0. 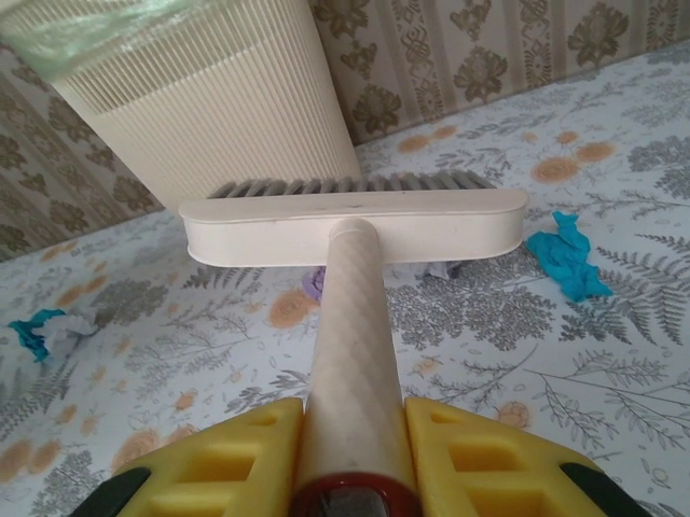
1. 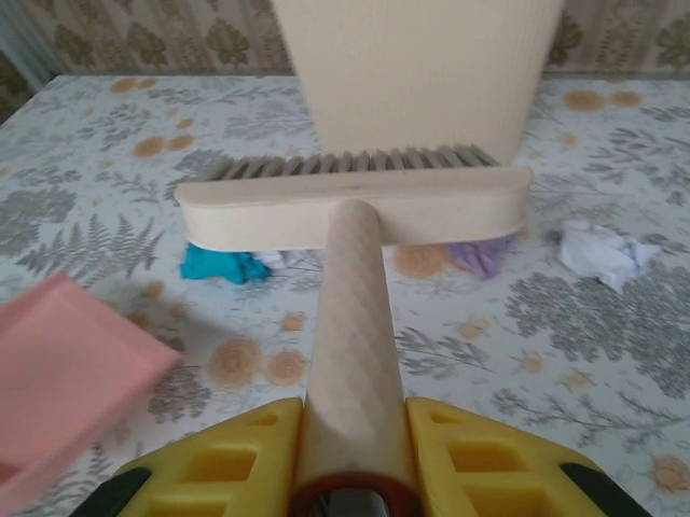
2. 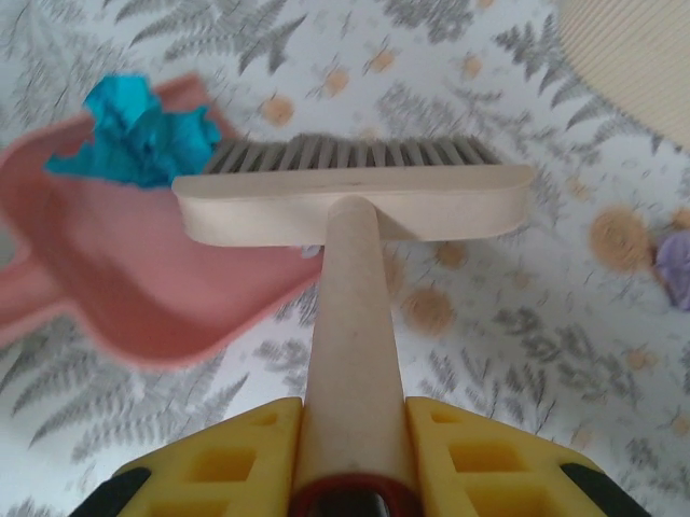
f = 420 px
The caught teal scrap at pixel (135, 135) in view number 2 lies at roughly 7.9 inches from the camera.
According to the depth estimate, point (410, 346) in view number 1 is 12.3 inches from the camera.
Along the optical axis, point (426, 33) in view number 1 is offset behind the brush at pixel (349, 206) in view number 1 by 4.4 inches.
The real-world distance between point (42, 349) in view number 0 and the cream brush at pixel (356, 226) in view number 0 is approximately 18.4 inches.
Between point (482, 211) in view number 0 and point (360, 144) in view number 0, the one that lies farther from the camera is point (360, 144) in view number 0.
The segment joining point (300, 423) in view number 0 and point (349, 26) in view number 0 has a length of 21.0 inches.
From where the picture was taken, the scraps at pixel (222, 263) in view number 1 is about 13.7 inches away.
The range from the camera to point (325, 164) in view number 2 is 8.1 inches.
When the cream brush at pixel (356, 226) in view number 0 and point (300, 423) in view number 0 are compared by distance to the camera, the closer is point (300, 423) in view number 0.
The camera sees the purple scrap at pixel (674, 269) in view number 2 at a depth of 10.5 inches.
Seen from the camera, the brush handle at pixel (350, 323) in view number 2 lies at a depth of 4.1 inches.
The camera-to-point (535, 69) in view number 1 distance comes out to 12.6 inches.
